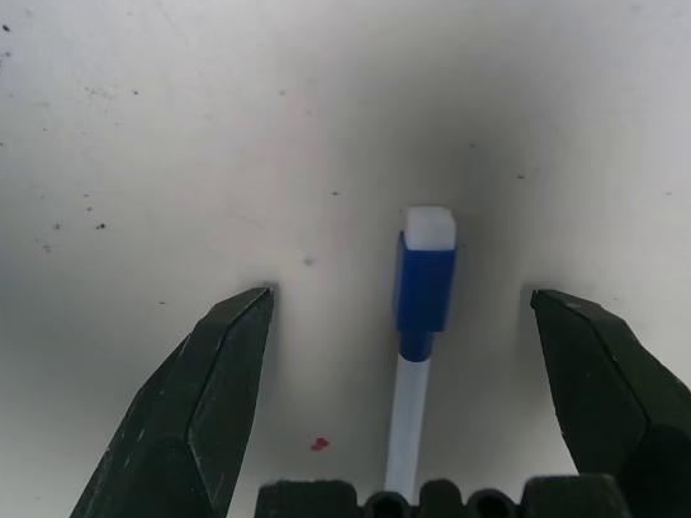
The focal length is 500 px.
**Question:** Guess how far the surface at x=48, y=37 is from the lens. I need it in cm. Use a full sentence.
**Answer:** Measured from the camera, the surface at x=48, y=37 is 10.7 centimetres away.

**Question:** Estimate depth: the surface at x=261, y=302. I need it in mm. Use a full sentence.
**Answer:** Looking through the camera, the surface at x=261, y=302 is about 119 millimetres away.

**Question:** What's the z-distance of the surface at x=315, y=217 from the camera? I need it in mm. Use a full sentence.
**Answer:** Looking through the camera, the surface at x=315, y=217 is about 130 millimetres away.

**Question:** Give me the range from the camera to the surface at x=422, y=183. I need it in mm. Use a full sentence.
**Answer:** The surface at x=422, y=183 sits 127 millimetres from the camera.

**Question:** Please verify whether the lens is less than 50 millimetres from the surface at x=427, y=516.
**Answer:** No.

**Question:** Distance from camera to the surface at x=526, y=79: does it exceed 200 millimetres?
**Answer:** No.

